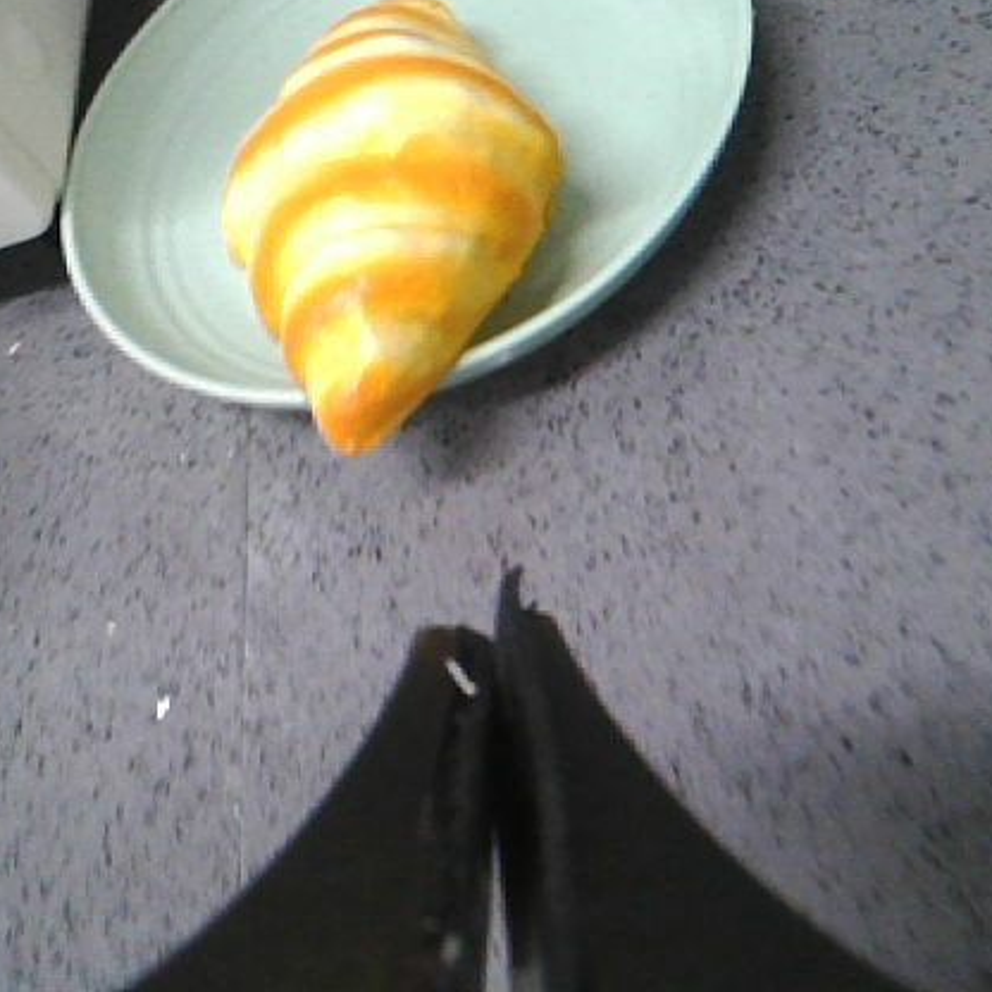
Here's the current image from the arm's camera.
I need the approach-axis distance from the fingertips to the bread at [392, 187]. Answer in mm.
Around 151 millimetres
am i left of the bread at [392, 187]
No
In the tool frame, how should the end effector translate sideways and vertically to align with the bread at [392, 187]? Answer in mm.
20 millimetres left, then 24 millimetres up
